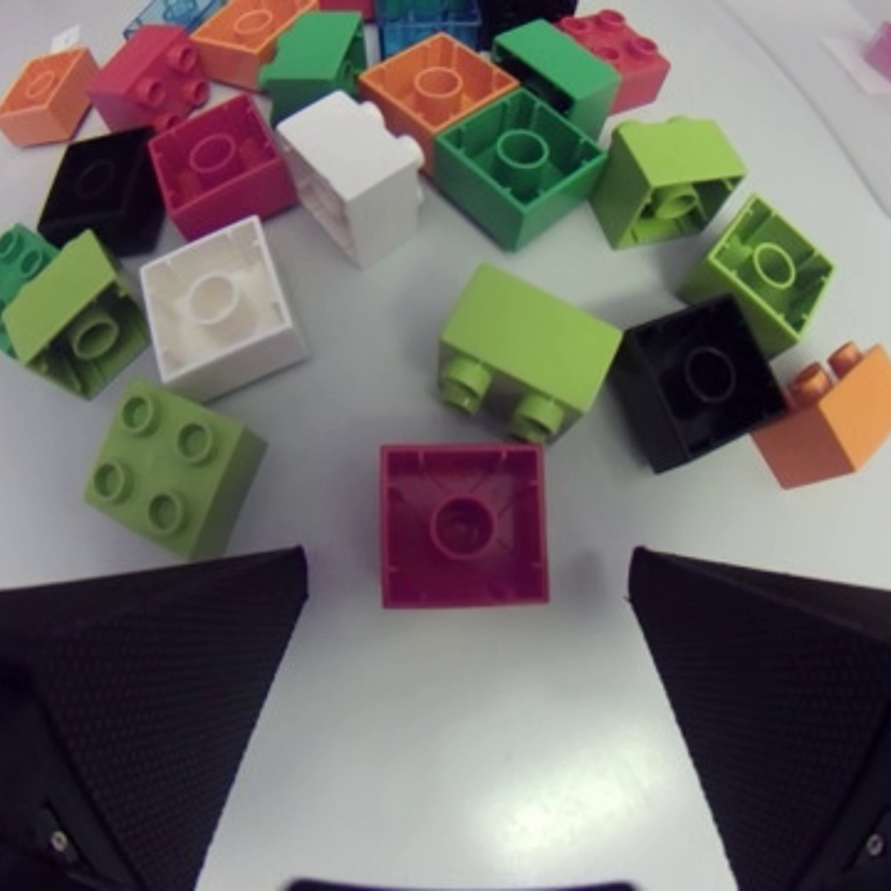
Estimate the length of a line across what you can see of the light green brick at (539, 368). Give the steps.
Physical size ~ 3.1 cm
Edges: (446, 322), (595, 397)
Size in the image = sqrt((595 - 446)**2 + (397 - 322)**2) = 167 px
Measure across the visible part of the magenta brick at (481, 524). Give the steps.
Physical size ~ 3.1 cm
Edges: (383, 527), (543, 523)
Size in the image = sqrt((543 - 383)**2 + (527 - 523)**2) = 160 px
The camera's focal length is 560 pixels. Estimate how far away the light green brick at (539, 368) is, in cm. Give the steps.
Distance from the camera = focal length * physical size / size in the image = 560 * 3.1 / 167 = 10.4 cm
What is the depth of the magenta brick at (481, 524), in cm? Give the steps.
Distance from the camera = focal length * physical size / size in the image = 560 * 3.1 / 160 = 10.8 cm
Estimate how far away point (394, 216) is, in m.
0.128
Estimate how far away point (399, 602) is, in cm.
10.0
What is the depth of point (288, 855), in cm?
10.3
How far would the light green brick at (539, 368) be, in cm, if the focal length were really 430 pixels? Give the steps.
Distance from the camera = focal length * physical size / size in the image = 430 * 3.1 / 167 = 8.0 cm
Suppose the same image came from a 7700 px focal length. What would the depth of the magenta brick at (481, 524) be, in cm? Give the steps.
Distance from the camera = focal length * physical size / size in the image = 7700 * 3.1 / 160 = 149.2 cm
